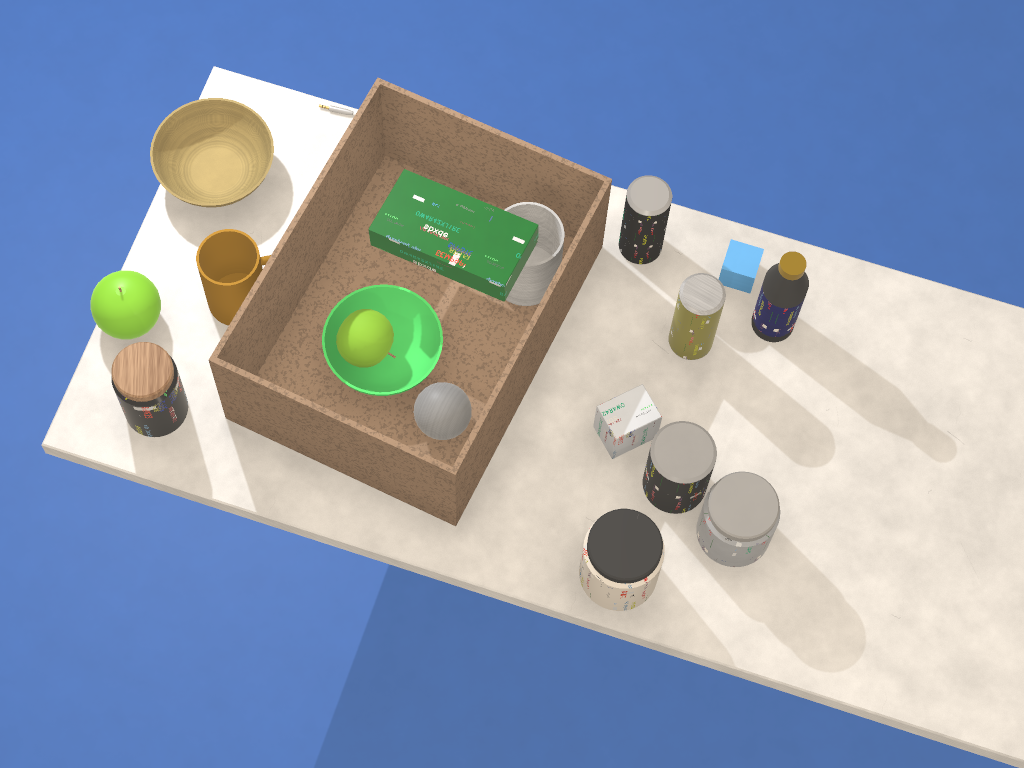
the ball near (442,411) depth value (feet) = 7.3
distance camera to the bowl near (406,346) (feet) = 7.6
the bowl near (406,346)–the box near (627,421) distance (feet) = 0.9
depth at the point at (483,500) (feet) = 7.4
